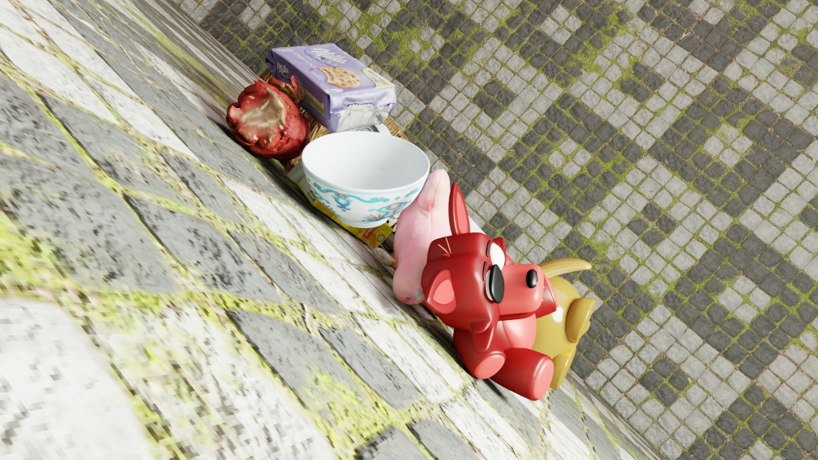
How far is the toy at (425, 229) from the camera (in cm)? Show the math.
Edge pixels: (446, 172), (395, 298)
True size ≈ 16.4 cm
Apparent size = √((446 − 395)² + (298 − 172)²) = 136 px
Focal length ≈ 590 px
Depth = focal length × true size / apparent size = 590 × 16.4 / 136 = 71.1 cm
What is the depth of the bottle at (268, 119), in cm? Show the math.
Edge pixels: (226, 121), (307, 121)
True size ≈ 9.8 cm
Apparent size = 307 − 226 = 81 px
Depth = focal length × true size / apparent size = 590 × 9.8 / 81 = 71.4 cm
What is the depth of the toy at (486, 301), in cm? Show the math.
Edge pixels: (453, 183), (535, 400)
True size ≈ 24.0 cm
Apparent size = √((535 − 453)² + (400 − 183)²) = 232 px
Depth = focal length × true size / apparent size = 590 × 24.0 / 232 = 61.0 cm
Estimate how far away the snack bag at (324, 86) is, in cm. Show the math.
Edge pixels: (273, 48), (383, 122)
True size ≈ 17.0 cm
Apparent size = √((383 − 273)² + (122 − 48)²) = 133 px
Depth = focal length × true size / apparent size = 590 × 17.0 / 133 = 75.4 cm
